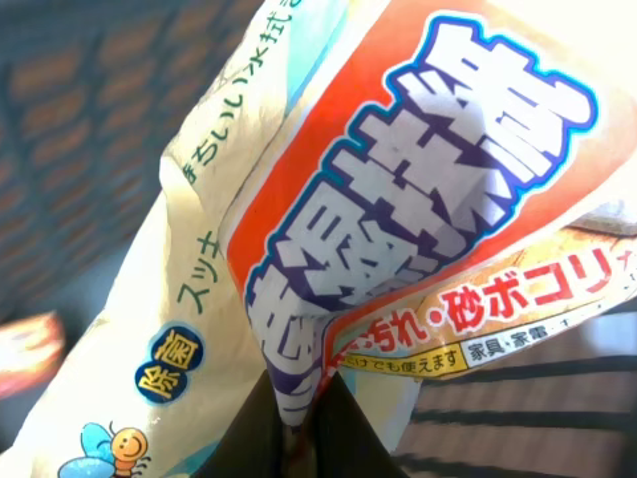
Q: dist the spot at (0, 430) to the spot at (341, 408) in cm?
A: I'd say 28.8 cm.
Q: depth of the spot at (72, 312)
(Unit: cm)
A: That's 30.8 cm.
Q: Which is the far one, the spot at (59, 304) or the spot at (341, 408)?
A: The more distant is the spot at (59, 304).
Q: For this image, determine the depth of the spot at (313, 392). (Unit: cm)
A: I'd estimate 7.9 cm.
Q: Is the spot at (325, 442) nearer to the camera than the spot at (0, 430), or the other way round?
A: The closer one is the spot at (325, 442).
Q: Please report the distance between the lens and the spot at (325, 425). (Unit: cm)
A: Looks like 7.0 cm.
